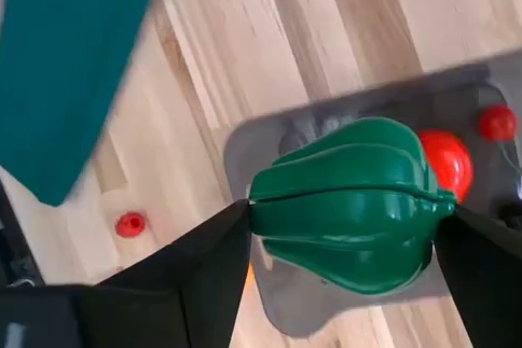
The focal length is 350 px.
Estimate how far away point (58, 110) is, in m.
0.31
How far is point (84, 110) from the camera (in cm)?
30.0
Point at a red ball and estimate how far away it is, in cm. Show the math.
Position in the image: (449, 157)
Edges: (436, 131), (466, 193)
Size in pixels = √((466 - 436)² + (193 - 131)²) = 69 px
Real size ≈ 4.4 cm
Depth = focal length · real size / size in pixels = 350 · 4.4 / 69 = 22.3 cm
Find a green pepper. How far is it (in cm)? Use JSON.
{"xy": [351, 203], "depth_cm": 8.6}
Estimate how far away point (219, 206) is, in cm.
30.1
